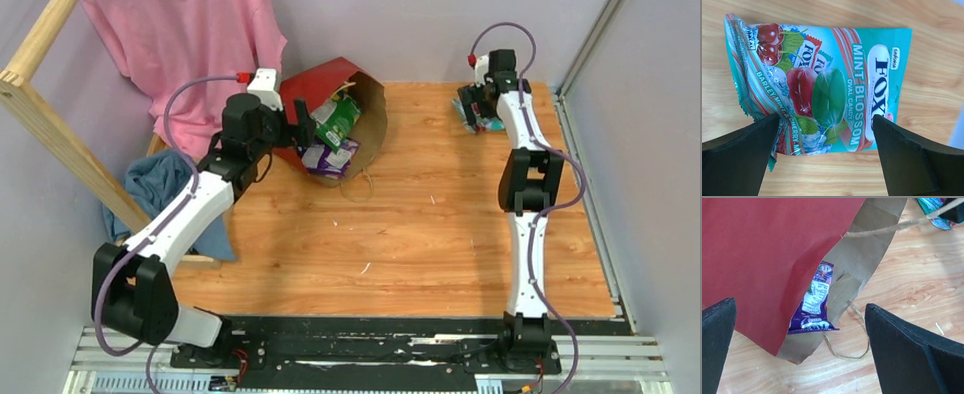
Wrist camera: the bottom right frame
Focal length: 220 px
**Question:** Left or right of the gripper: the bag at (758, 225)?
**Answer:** Left.

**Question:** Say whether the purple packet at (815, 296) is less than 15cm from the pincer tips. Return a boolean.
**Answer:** False

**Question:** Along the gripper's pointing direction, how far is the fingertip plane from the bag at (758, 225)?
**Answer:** 3.8in.

